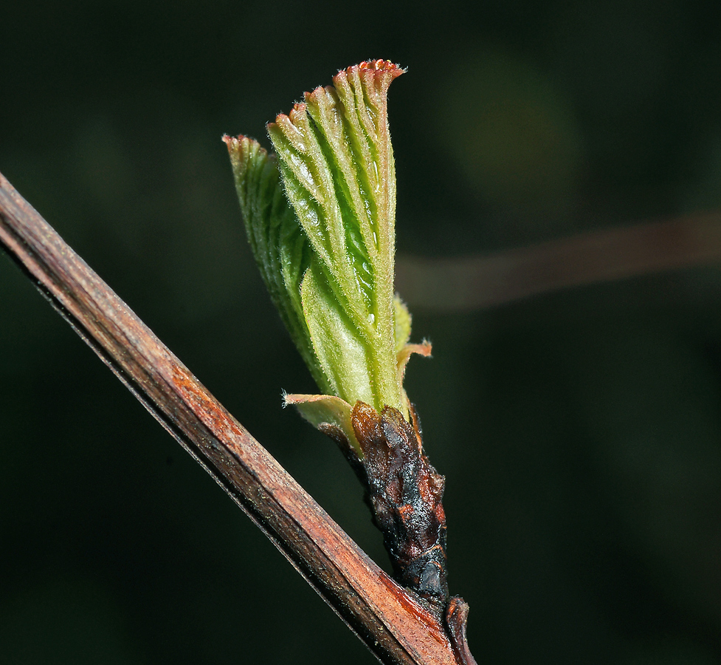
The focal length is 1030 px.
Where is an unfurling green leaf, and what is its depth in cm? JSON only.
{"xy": [331, 234], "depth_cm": 4.2}
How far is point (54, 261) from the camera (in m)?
0.039
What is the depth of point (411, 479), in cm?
4.2
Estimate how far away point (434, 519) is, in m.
0.042
